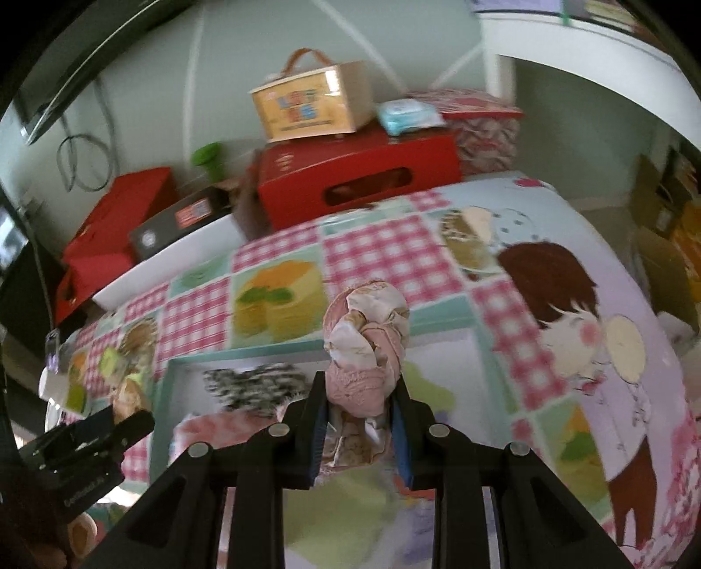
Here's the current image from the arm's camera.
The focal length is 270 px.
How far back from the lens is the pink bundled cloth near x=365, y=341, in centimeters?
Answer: roughly 9.6 cm
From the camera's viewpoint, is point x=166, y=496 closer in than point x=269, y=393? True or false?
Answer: true
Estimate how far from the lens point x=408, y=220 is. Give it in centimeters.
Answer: roughly 30.0 cm
